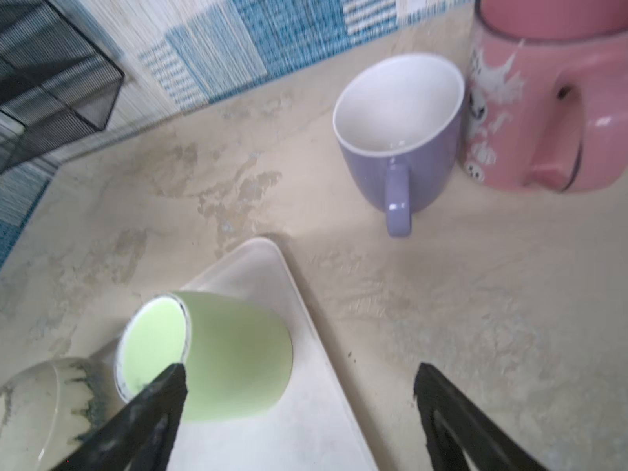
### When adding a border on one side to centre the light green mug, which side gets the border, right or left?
left

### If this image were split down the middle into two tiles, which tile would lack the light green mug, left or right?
right

